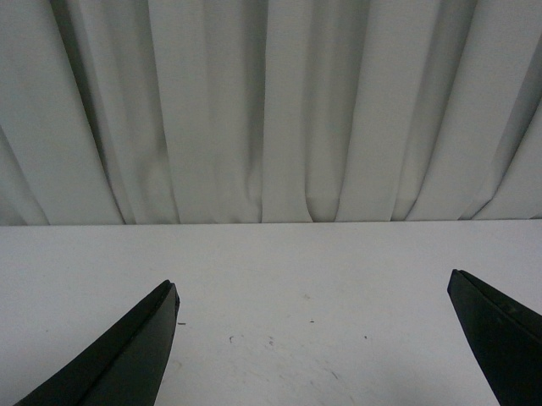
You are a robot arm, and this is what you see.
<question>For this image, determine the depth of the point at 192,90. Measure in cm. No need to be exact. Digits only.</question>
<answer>44</answer>
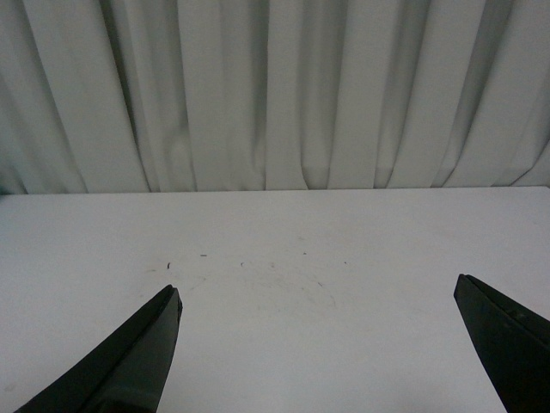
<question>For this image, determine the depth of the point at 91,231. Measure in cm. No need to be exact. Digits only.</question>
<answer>60</answer>
